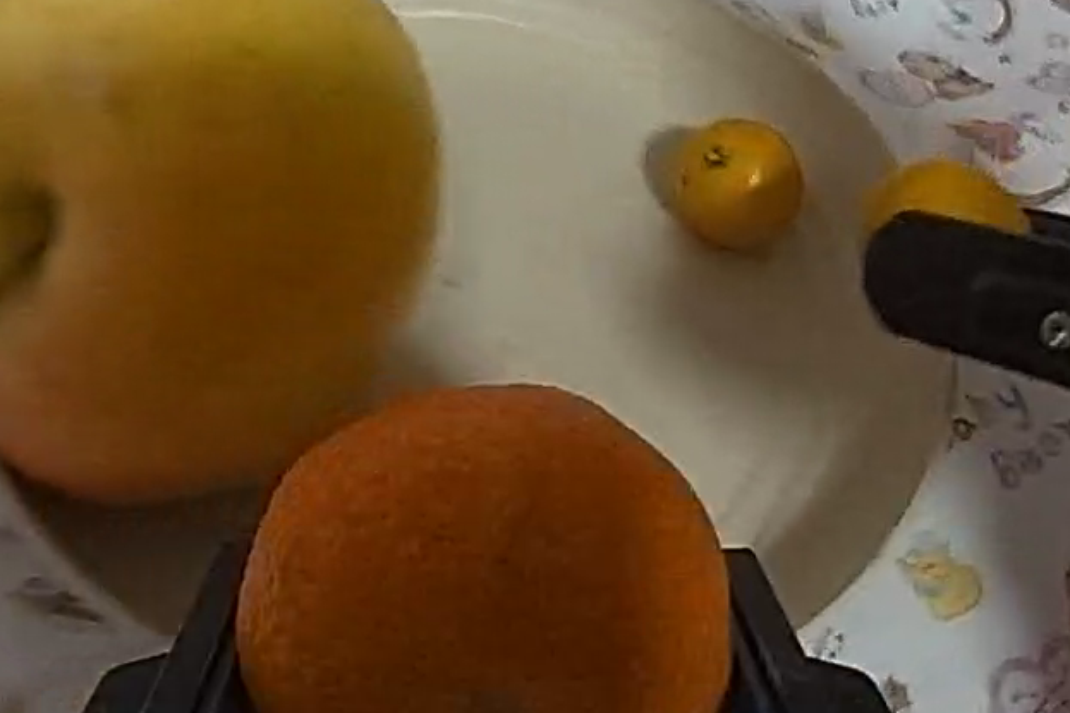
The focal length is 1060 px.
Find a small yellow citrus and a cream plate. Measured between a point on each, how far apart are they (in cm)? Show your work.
Small yellow citrus: at (741, 181), depth ≈ 21.3 cm
Cream plate: at (620, 43), depth ≈ 25.2 cm
Gap across the image ≈ 4.3 cm
Depth gap = 25.2 - 21.3 = 3.9 cm
Distance = sqrt(gap across the image^2 + depth gap^2) = sqrt(4.3^2 + 3.9^2) = 5.8 cm
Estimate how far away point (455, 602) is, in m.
0.091
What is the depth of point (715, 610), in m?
0.097
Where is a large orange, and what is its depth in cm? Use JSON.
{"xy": [483, 627], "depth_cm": 9.0}
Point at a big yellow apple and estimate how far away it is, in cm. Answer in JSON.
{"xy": [174, 207], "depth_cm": 12.7}
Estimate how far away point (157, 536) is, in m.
0.155
